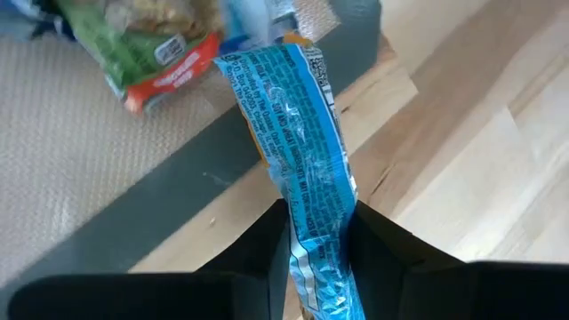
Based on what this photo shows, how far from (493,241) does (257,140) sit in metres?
0.181

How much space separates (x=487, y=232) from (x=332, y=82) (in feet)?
0.466

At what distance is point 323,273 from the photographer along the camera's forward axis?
9.4cm

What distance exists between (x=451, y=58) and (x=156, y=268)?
18.4 cm

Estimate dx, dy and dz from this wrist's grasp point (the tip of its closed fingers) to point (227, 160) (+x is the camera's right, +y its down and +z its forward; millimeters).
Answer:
(-37, -19, 15)

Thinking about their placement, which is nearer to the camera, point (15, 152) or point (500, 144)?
point (15, 152)

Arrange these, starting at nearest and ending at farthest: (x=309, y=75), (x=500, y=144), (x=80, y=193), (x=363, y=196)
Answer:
(x=309, y=75) → (x=80, y=193) → (x=363, y=196) → (x=500, y=144)

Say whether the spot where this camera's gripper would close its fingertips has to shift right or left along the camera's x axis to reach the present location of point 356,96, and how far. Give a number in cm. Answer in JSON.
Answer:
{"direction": "right", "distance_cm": 2.3}

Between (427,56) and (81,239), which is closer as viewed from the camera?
(81,239)

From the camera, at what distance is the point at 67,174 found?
108 mm

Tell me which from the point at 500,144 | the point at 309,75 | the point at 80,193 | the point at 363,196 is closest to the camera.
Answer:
the point at 309,75

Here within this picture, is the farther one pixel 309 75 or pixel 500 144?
pixel 500 144

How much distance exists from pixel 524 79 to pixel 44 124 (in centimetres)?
25.2

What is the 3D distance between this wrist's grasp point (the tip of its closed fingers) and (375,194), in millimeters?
56

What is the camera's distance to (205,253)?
125mm

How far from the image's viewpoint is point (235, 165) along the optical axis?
12.6 cm

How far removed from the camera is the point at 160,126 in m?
0.116

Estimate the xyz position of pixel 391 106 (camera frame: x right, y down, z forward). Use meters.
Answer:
(0.054, -0.029, 0.151)

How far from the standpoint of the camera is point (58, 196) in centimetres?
10.6

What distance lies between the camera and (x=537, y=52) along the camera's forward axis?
0.593 ft

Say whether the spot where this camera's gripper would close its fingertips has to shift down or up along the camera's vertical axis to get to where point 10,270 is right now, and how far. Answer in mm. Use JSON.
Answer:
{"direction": "down", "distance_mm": 21}

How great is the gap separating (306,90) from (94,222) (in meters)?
0.095

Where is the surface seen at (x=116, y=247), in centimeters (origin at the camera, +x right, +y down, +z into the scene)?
(-6.8, 3.4, 11.3)

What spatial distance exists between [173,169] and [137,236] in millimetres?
30

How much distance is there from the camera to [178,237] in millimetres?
121

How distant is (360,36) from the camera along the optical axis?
140 mm

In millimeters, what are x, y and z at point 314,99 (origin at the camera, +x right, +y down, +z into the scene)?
(8, -19, 88)
